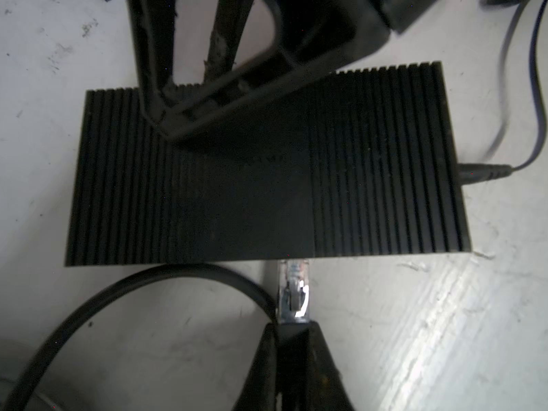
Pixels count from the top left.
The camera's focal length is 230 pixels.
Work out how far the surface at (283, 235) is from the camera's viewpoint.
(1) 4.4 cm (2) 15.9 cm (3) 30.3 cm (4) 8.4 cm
(4)
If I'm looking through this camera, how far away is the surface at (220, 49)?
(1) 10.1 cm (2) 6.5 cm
(1)
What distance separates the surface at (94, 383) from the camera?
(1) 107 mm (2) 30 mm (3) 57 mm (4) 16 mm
(1)
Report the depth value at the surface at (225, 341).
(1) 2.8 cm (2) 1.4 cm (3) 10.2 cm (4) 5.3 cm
(3)
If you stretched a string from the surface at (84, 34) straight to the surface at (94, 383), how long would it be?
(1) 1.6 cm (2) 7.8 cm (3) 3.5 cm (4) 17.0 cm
(4)
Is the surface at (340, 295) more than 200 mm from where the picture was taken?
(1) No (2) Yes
(1)
